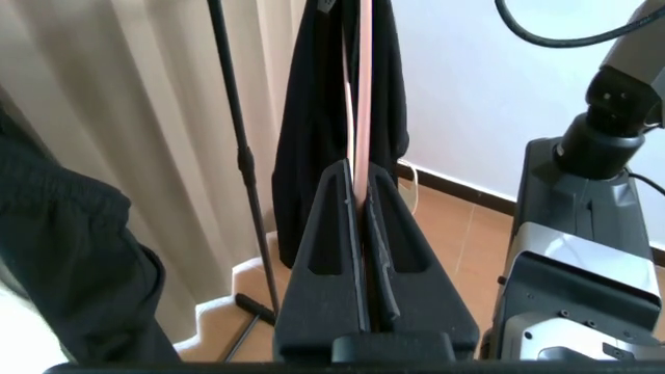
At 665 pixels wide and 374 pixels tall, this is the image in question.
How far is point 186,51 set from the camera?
720 mm

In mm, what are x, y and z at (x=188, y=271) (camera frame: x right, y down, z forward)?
(-460, 290, 1088)

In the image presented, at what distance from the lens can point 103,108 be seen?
63.7 centimetres

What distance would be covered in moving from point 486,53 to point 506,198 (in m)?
0.653

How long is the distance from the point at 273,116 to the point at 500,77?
0.824 meters

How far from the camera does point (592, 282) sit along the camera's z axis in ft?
1.238

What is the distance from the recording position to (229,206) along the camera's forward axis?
109.2cm

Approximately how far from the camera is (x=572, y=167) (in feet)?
1.577

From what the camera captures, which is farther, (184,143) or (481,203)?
(481,203)

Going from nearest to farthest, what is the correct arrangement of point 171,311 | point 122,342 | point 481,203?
point 122,342 < point 171,311 < point 481,203

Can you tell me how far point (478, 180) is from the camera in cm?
151.0

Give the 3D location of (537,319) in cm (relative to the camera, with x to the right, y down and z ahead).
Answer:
(22.7, 15.0, 36.3)

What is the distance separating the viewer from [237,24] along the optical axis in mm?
803

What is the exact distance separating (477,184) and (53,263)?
154.7 cm

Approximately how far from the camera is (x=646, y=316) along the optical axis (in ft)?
1.170

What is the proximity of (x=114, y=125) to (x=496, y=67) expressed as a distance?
1192 mm

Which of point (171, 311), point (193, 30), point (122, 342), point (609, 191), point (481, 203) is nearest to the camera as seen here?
point (122, 342)

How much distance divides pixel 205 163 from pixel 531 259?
0.794 m

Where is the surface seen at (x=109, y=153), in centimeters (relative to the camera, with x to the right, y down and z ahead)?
(-45.9, -6.1, 69.6)

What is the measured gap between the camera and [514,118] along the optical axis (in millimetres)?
1276

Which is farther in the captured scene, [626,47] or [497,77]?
[497,77]

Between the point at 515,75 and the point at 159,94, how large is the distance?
1140 millimetres

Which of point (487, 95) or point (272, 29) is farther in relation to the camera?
point (487, 95)
